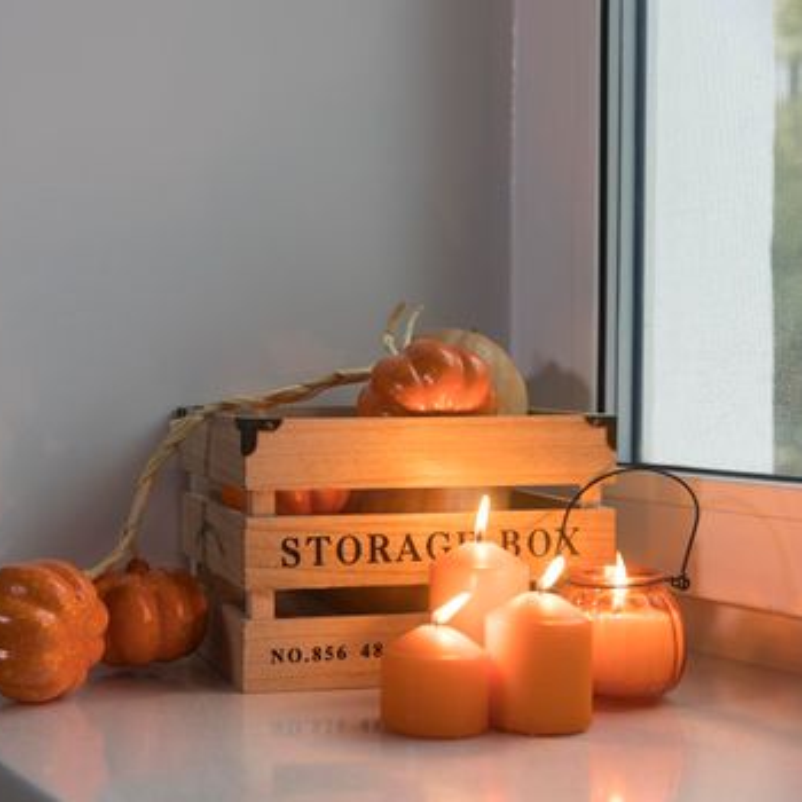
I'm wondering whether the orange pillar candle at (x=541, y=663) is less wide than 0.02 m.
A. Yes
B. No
B.
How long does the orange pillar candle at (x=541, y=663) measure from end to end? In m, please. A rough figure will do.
0.1 m
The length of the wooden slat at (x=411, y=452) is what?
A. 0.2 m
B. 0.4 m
A.
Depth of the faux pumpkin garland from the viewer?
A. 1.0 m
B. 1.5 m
B.
